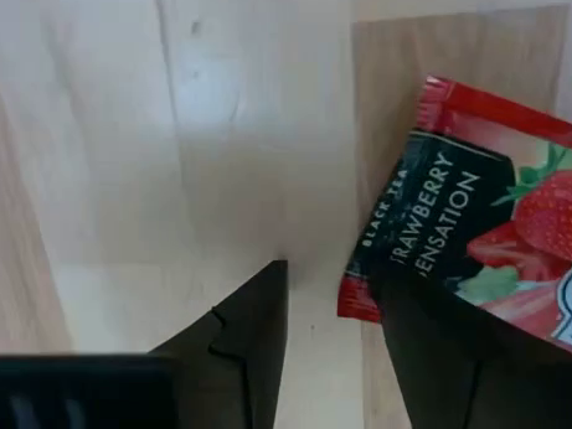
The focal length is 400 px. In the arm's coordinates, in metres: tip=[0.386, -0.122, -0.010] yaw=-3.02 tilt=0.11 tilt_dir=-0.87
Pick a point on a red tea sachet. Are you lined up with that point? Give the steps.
Red tea sachet: at (522, 251)
Spot straight below the gripper: (337, 279)
Gap right in the image ≈ 0.043 m
Gap up in the image ≈ 0.014 m
Image right, in the arm's axes = (cos(yaw), sin(yaw)) = (cos(-3.02), sin(-3.02)) = (-0.993, -0.121)
Image up, in the arm's axes = (-sin(yaw), cos(yaw)) = (0.121, -0.993)
Move = gap right · image right + gap up · image up = 0.043 · (-0.993, -0.121) + 0.014 · (0.121, -0.993) = (-0.041, -0.019) m
Target = tip + move = (0.386, -0.122) + (-0.041, -0.019) = (0.345, -0.141) m
Length of the move = √((-0.041)² + (-0.019)²) = 0.045 m
Lined up (within 0.02 m)? 0.045 ≥ 0.02, so no
